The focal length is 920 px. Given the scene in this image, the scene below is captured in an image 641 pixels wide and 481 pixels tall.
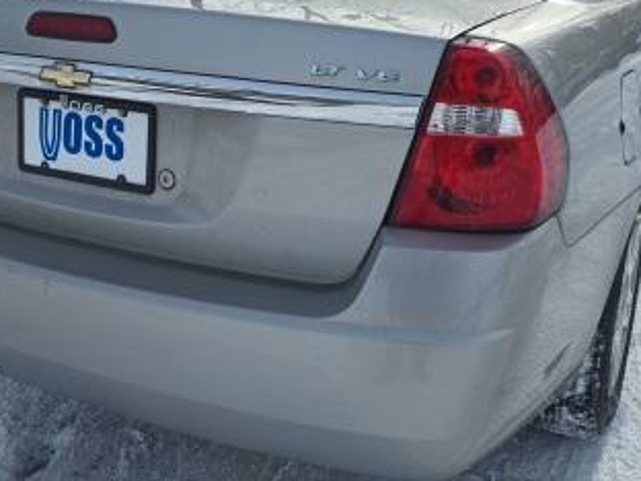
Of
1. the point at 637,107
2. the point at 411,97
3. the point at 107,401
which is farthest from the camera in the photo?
the point at 637,107

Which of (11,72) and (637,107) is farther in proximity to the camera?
(637,107)

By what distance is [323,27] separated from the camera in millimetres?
1552

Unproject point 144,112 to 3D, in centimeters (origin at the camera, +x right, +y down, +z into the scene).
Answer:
(-32, -23, 165)

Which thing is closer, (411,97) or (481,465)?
(411,97)

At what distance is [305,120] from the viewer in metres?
1.54

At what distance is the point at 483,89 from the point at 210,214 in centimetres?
53

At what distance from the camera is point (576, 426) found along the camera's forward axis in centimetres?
238

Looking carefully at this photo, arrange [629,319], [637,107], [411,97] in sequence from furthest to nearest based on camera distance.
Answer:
[629,319] → [637,107] → [411,97]

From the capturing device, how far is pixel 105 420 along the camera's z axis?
238cm

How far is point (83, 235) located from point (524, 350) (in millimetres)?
859

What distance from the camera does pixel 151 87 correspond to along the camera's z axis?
1.63m

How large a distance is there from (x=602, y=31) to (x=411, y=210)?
708 millimetres

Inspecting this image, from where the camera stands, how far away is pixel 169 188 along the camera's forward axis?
169 centimetres

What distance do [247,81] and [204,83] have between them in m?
0.08

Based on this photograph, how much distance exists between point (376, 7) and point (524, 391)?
2.47 feet

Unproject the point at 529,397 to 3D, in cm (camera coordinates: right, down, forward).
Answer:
(38, 29, 178)

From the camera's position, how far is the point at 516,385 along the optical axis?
169cm

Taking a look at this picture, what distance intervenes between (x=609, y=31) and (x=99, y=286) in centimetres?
119

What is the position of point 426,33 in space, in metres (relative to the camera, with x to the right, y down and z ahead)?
(0.18, -0.35, 1.54)

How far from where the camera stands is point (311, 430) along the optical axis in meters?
1.63

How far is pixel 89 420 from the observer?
2382 millimetres

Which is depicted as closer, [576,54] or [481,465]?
[576,54]
